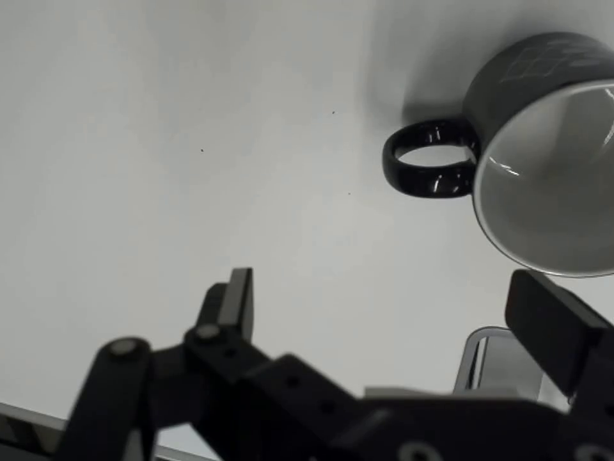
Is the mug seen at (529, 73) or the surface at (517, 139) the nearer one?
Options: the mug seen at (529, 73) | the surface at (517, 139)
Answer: the mug seen at (529, 73)
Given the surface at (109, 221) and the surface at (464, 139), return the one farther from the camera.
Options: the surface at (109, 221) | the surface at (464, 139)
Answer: the surface at (109, 221)
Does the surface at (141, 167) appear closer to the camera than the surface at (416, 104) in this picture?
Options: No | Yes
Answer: No
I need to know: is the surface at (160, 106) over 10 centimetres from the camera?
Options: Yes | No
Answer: Yes
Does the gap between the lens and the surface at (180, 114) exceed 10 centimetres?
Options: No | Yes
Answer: Yes
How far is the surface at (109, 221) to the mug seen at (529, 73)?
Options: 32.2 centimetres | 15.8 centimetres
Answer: 32.2 centimetres
